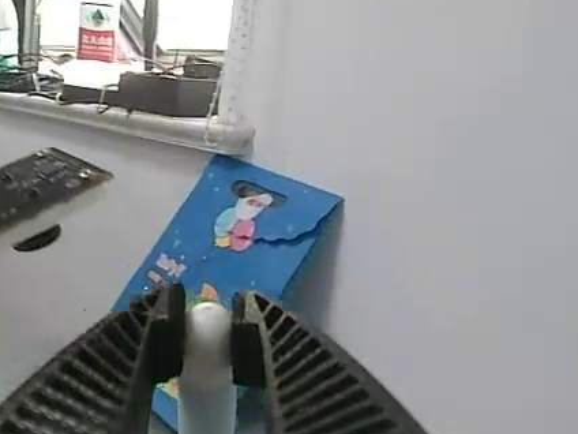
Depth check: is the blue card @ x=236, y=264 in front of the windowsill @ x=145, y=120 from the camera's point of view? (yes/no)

Yes

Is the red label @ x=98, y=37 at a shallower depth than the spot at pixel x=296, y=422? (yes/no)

No

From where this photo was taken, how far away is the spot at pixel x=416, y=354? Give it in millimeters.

564 millimeters

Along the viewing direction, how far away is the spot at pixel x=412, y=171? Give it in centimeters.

55.5 centimeters

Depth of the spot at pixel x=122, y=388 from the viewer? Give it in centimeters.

9.7 centimeters

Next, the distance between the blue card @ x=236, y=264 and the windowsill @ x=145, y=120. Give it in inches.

10.5 inches

